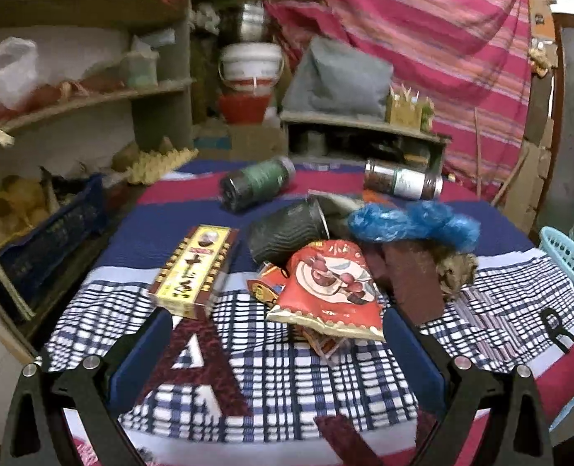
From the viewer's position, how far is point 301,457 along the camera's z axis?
0.114 m

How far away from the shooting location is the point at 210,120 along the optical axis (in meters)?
1.022

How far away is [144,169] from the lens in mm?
717

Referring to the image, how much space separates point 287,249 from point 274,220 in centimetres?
3.2

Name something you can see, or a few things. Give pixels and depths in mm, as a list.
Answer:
- red snack bag (328, 293): 179 mm
- tabletop (297, 388): 159 mm
- yellow box (196, 272): 228 mm

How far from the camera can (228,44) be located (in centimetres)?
93.9

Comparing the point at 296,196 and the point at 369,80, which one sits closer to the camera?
the point at 296,196

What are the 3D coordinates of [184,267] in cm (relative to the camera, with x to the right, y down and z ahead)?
(-9.8, 3.3, 23.2)

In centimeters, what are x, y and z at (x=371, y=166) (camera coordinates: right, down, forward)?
(15.5, -12.2, 44.3)

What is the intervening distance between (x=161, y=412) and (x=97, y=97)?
56.1cm

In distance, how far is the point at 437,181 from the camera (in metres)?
0.397

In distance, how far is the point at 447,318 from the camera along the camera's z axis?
0.683 ft

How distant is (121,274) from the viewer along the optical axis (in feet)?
0.783

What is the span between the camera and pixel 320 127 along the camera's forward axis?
3.597ft

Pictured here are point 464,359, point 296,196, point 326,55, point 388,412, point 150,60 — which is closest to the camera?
point 464,359

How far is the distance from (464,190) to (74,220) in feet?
2.767

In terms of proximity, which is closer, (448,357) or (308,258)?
(448,357)

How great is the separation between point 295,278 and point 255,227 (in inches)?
3.46
